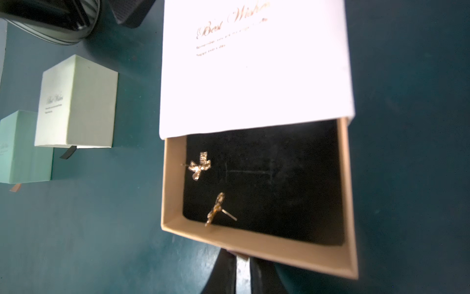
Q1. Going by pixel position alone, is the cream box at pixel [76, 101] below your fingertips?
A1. no

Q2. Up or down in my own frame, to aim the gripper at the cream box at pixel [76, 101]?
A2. up

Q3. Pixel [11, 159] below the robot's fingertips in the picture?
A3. no

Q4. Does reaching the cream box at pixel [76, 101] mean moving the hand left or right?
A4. left

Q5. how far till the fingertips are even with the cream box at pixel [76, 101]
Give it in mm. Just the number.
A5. 93

